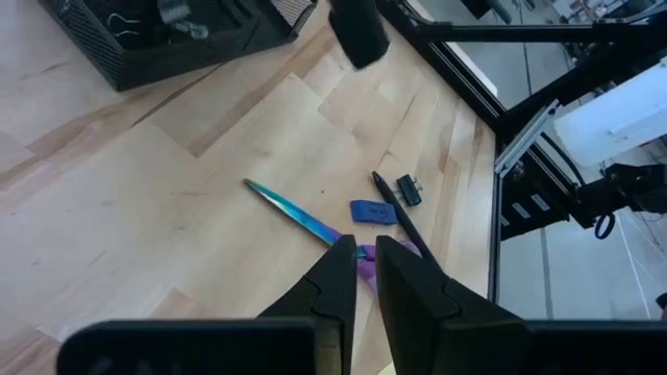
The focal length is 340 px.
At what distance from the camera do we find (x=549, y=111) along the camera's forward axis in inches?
21.10

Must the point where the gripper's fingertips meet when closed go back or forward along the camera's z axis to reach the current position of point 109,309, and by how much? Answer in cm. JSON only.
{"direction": "forward", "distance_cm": 6.5}

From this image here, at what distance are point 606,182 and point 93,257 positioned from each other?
77.3cm

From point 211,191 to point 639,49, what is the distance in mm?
578

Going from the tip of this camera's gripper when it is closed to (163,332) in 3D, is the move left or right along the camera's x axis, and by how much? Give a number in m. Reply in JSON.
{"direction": "left", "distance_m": 0.028}

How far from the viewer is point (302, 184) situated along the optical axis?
289 millimetres

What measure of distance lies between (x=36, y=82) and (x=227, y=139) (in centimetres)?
11.7

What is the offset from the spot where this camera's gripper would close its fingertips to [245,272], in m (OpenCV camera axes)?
(-0.071, 0.036, 0.116)

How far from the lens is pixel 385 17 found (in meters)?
0.55

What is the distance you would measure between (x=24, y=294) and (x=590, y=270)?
3548 millimetres

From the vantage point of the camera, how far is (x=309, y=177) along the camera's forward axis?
297 mm

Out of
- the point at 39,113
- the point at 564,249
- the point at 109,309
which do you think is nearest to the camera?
the point at 109,309

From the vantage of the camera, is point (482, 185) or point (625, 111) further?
point (625, 111)

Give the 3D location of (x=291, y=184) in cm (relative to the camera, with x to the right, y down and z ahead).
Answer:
(-3.7, -0.5, 28.1)

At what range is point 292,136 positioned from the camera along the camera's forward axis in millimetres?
306

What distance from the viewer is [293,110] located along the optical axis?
0.32 meters

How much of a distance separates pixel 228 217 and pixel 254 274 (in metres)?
0.04

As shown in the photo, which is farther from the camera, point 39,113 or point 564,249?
point 564,249

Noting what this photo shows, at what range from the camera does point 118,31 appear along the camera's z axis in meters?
0.24

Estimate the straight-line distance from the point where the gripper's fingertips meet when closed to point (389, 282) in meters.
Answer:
0.02

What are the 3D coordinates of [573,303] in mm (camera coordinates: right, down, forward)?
(1676, 799, 2357)

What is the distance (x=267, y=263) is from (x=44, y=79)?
17.9cm

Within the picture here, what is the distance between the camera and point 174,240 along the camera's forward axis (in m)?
0.21

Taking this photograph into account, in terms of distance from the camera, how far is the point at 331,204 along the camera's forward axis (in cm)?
29.9

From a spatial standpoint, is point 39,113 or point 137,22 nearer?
point 39,113

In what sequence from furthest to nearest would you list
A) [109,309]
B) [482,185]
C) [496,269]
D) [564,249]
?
1. [564,249]
2. [482,185]
3. [496,269]
4. [109,309]

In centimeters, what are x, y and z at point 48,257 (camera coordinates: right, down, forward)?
(-14.6, 3.4, 16.9)
